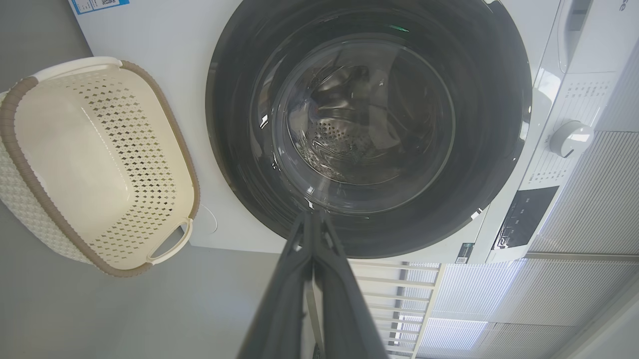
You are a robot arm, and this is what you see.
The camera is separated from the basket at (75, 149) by 37.4 cm.
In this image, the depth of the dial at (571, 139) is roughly 32.6 cm.
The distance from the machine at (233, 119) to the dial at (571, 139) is 48.4 cm.
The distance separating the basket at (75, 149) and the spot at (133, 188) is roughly 12.0 cm.
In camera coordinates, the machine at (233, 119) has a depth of 36.0 cm.
